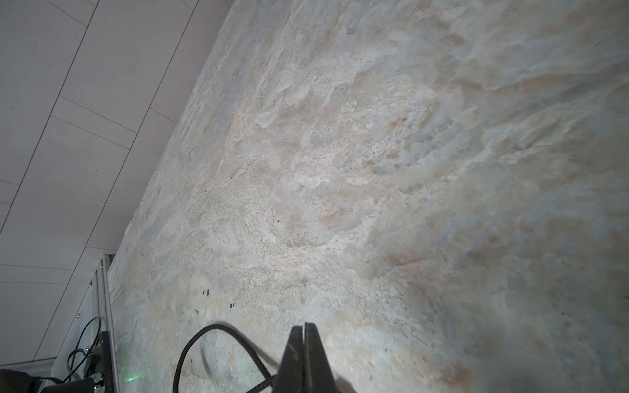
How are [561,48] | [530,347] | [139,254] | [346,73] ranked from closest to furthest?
[530,347] < [561,48] < [346,73] < [139,254]

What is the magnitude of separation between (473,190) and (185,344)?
306 millimetres

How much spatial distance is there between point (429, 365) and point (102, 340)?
50.9cm

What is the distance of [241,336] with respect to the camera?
204mm

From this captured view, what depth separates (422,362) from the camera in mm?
120

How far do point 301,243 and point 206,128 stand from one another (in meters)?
0.29

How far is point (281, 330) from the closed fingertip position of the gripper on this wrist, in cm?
9.5

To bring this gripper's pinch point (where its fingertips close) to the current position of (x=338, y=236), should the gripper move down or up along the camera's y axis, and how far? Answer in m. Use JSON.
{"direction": "up", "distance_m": 0.032}

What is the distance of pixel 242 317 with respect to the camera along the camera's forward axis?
0.686 ft

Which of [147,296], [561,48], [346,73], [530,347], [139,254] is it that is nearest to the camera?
[530,347]

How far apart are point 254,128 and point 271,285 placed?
18.6cm

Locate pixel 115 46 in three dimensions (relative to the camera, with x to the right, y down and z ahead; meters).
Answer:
(-0.356, -0.296, 0.421)

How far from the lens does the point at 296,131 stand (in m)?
0.23

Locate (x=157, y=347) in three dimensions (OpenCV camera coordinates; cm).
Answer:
(-18.9, 16.6, 28.8)

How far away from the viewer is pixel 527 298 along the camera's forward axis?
4.04 inches

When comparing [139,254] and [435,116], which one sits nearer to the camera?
[435,116]

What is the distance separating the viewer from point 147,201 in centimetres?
45.5

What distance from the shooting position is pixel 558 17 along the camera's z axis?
0.406ft

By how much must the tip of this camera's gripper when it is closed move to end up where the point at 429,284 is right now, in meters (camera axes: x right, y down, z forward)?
(0.074, -0.011, 0.033)

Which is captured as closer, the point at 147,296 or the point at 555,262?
the point at 555,262

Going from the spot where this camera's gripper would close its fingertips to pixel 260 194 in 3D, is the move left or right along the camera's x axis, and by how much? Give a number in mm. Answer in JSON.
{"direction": "left", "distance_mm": 45}

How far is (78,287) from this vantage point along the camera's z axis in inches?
20.97

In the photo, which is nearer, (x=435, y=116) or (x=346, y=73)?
(x=435, y=116)

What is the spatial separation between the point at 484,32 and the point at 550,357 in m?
0.18

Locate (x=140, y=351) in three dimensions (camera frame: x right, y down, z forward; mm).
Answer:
(-232, 186, 314)

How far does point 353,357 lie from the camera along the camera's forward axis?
142 millimetres

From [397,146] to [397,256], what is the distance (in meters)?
0.07
